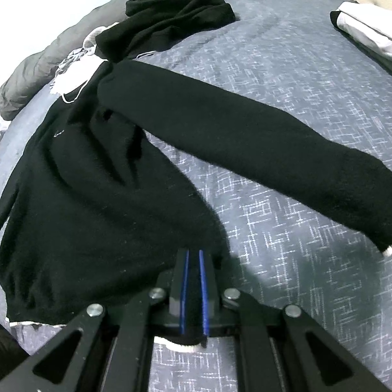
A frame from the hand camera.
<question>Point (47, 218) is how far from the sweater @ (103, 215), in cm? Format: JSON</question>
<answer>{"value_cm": 13.6}</answer>
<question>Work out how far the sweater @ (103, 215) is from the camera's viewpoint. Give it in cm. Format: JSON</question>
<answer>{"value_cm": 20.9}</answer>
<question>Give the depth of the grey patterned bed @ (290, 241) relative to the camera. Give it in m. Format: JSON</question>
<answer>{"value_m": 0.138}</answer>
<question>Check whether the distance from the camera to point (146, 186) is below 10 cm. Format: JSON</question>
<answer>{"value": false}</answer>
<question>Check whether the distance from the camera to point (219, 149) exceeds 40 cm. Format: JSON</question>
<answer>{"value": false}</answer>
